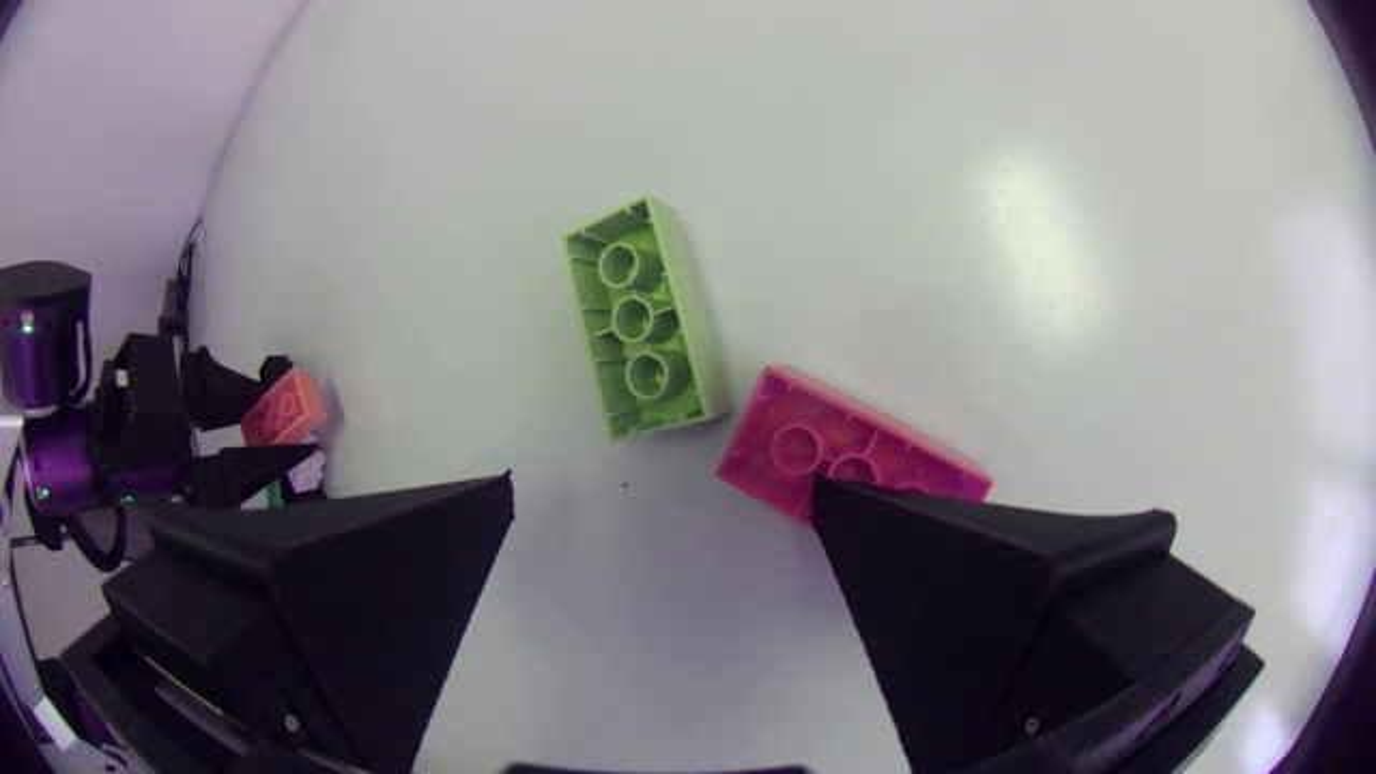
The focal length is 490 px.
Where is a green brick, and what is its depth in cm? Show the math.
Position in the image: (648, 334)
Edge pixels: (615, 211), (671, 427)
Span in the image = sqrt((671 - 615)^2 + (427 - 211)^2) = 223 px
True span: about 6.4 cm
Depth = focal length * true span / span in the image = 490 * 6.4 / 223 = 14.1 cm
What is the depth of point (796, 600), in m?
0.136
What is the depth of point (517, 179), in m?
0.178
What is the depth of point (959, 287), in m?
0.113
